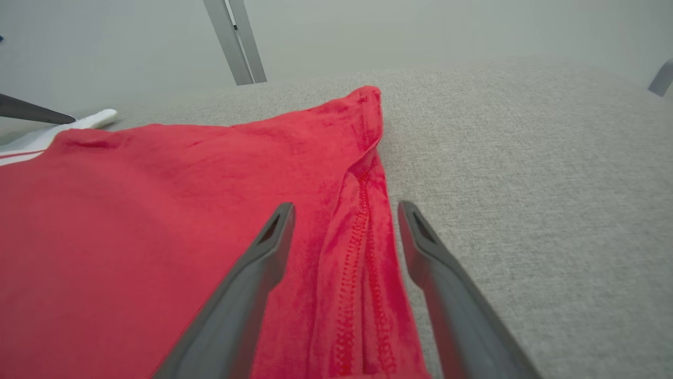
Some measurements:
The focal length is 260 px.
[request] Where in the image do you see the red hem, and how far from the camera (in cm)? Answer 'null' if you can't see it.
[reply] (x=363, y=252), 11.5 centimeters
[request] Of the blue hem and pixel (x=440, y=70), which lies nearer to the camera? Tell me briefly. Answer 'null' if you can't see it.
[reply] null
